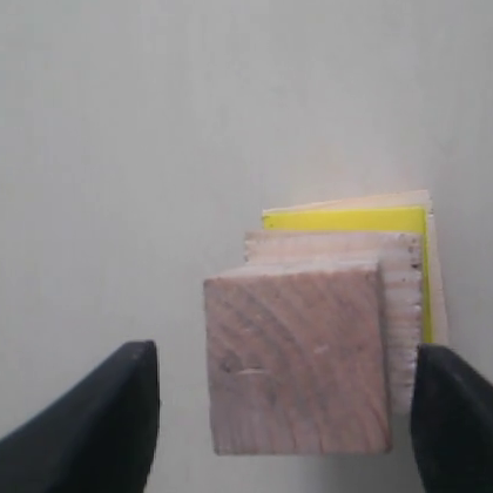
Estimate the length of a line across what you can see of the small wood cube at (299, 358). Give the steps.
Real size ≈ 3.8 cm
Endpoints: (207, 363), (383, 355)
Size in pixels = √((383 - 207)² + (363 - 355)²) = 176 px
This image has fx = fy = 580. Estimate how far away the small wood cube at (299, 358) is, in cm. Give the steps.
Distance from the camera = focal length × real size / size in pixels = 580 × 3.8 / 176 = 12.5 cm
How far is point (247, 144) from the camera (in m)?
0.361
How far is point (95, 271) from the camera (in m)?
0.376
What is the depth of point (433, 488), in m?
0.108
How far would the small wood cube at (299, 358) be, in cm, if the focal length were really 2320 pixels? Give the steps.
Distance from the camera = focal length × real size / size in pixels = 2320 × 3.8 / 176 = 50.1 cm
